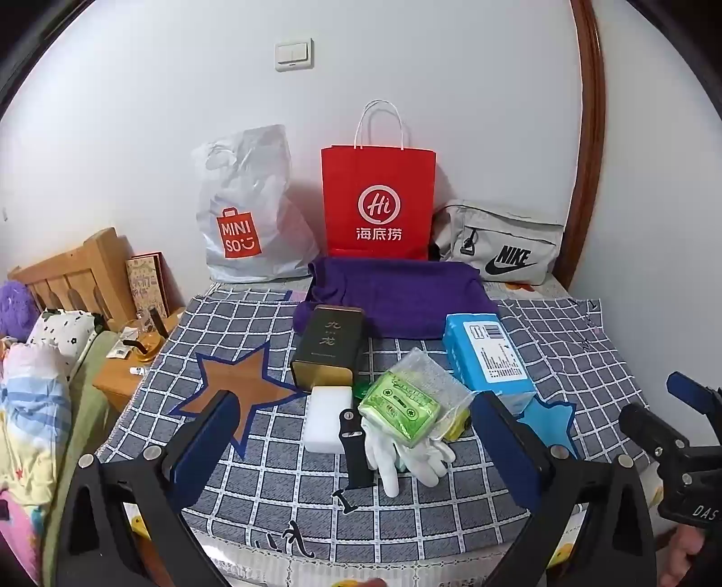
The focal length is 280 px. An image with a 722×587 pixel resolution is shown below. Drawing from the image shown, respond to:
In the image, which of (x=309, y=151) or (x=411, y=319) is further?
(x=309, y=151)

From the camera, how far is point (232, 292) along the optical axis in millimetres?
547

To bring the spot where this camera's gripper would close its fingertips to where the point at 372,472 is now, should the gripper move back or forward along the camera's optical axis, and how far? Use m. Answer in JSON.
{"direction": "forward", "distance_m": 0.130}

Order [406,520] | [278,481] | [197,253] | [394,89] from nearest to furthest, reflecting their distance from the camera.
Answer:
[406,520] < [278,481] < [394,89] < [197,253]

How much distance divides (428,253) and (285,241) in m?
0.335

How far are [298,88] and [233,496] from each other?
0.758m

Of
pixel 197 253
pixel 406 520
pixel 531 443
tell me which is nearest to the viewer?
pixel 531 443

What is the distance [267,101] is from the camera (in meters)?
0.486

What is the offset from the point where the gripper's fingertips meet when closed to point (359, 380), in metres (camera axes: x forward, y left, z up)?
(0.249, -0.005, -0.058)

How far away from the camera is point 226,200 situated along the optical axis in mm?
444

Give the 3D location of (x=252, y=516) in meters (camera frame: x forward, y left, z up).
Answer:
(0.219, 0.109, -0.212)

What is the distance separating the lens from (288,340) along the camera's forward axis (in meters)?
0.443

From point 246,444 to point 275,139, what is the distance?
1.569 ft

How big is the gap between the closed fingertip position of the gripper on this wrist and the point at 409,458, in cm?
18.3

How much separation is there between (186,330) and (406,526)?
1.546 feet

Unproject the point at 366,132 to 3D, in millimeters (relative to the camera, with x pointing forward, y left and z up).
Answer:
(545, -23, 419)

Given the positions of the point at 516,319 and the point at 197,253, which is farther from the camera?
the point at 197,253

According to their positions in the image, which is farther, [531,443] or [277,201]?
[277,201]

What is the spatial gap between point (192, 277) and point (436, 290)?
0.726 meters

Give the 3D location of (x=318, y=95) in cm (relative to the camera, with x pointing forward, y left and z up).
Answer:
(48.6, 8.6, 49.9)

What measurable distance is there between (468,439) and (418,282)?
0.355 m

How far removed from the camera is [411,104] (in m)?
0.498

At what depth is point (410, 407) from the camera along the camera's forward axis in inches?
10.64

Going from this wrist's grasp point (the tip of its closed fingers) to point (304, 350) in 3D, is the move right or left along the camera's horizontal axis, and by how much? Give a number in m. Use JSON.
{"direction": "left", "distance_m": 0.065}

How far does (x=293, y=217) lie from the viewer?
0.518 meters

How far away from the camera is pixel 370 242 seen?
589 mm

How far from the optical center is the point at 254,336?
452 mm
